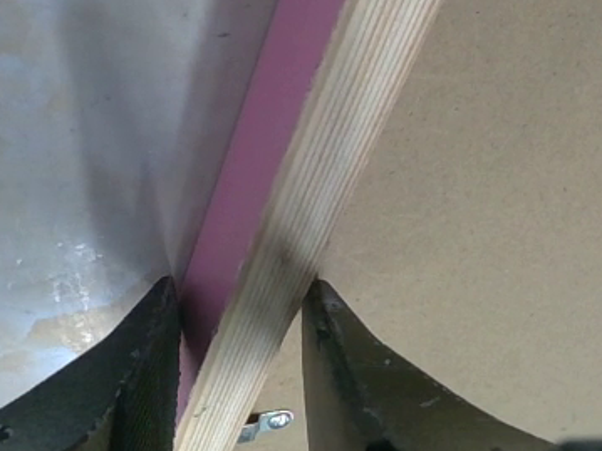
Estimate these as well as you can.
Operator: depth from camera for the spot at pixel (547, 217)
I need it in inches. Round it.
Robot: 7 inches
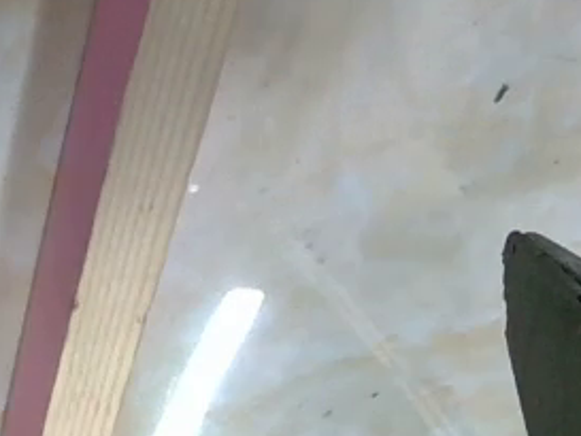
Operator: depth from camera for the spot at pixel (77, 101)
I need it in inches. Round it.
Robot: 6 inches
